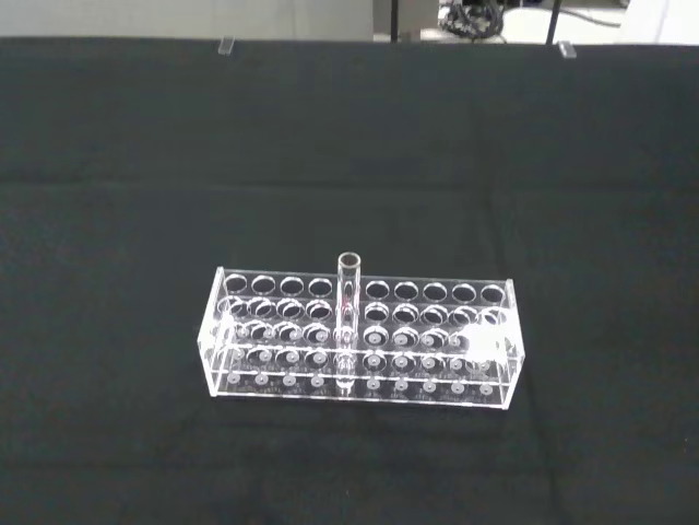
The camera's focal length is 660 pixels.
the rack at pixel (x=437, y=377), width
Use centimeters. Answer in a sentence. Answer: My estimate is 10.6 centimeters.
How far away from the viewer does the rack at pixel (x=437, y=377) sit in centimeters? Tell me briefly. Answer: About 54.4 centimeters.
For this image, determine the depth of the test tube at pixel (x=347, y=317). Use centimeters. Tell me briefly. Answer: Around 51.0 centimeters.
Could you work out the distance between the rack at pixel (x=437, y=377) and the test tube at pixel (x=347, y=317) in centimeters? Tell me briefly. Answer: Best guess: 9.5 centimeters.
